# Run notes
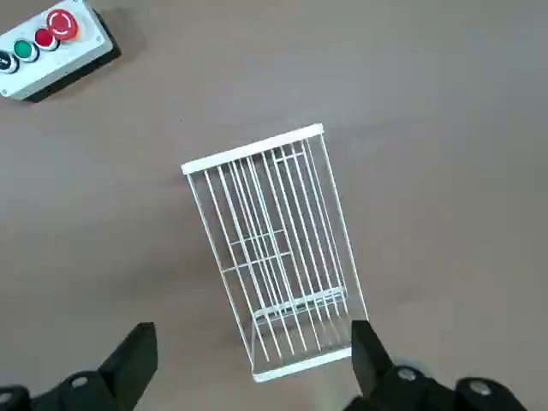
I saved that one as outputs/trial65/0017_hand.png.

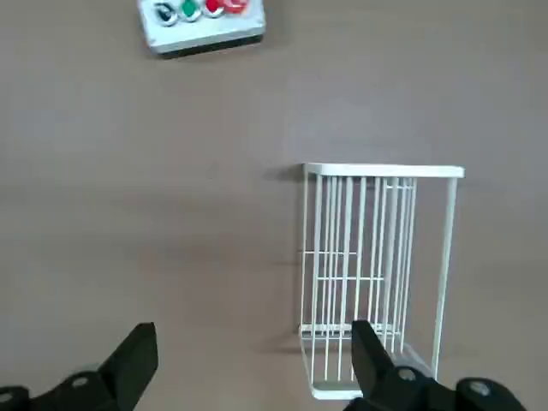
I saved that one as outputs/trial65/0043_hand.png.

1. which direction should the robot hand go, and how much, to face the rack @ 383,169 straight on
right: 136 millimetres / up: 70 millimetres
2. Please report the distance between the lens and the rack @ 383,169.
395 millimetres
